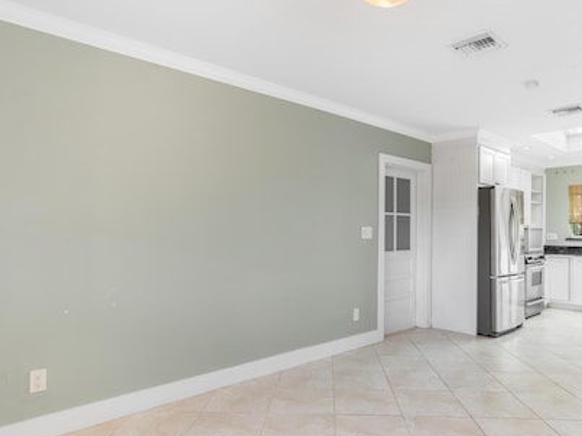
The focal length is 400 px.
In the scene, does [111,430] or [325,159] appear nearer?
[111,430]

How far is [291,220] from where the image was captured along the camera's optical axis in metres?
3.51

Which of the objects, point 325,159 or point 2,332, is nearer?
point 2,332

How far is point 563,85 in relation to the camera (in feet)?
10.6

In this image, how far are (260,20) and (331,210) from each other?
6.17 ft

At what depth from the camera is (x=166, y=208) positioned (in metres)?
2.84

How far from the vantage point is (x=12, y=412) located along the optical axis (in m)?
2.27

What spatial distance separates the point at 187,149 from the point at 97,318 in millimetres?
1281

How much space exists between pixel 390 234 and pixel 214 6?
10.5 ft

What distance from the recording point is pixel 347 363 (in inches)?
142

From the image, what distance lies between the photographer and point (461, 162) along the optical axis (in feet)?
15.7

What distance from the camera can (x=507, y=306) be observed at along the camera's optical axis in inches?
182

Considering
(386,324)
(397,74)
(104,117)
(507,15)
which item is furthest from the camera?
(386,324)

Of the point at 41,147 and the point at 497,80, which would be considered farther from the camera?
the point at 497,80

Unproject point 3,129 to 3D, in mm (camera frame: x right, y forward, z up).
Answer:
(-1570, 2303, 483)

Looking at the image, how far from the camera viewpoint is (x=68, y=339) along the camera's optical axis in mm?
2447

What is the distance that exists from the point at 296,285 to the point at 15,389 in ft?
6.76

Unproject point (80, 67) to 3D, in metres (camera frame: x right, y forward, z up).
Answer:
(-1.28, 2.55, 0.92)

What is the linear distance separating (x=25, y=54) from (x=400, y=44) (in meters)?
2.25

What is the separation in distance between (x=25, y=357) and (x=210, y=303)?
1.14 meters

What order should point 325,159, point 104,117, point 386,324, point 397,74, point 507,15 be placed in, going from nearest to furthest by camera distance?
point 507,15 → point 104,117 → point 397,74 → point 325,159 → point 386,324

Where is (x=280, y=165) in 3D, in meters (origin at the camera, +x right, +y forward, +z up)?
(-0.08, 3.47, 0.45)

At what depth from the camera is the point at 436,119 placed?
14.1 feet
